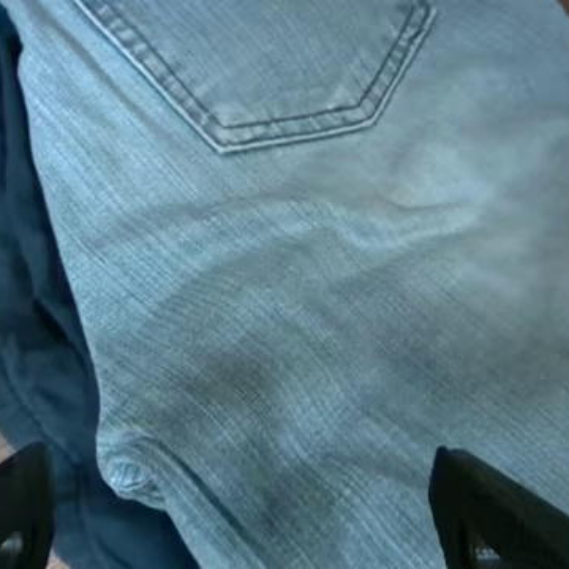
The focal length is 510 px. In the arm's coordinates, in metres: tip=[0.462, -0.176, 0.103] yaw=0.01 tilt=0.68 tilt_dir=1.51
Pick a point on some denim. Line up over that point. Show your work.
Denim: pixel (446, 267)
Going straight down, the gripper lands at: (243, 450)
Gap right in the picture ≈ 0.071 m
Gap up in the picture ≈ 0.059 m
Picture right, in the arm's axes = (cos(yaw), sin(yaw)) = (cos(0.01), sin(0.01)) = (1.000, 0.010)
Picture up, in the arm's axes = (-sin(yaw), cos(yaw)) = (-0.010, 1.000)
Move = gap right × picture right + gap up × picture up = 0.071 × (1.000, 0.010) + 0.059 × (-0.010, 1.000) = (0.070, 0.060) m
Target = tip + move = (0.462, -0.176) + (0.070, 0.060) = (0.532, -0.116) m
Length of the move = √(0.070² + 0.060²) = 0.092 m
Lined up before moving (within 0.02 m)? 0.092 ≥ 0.02, so no
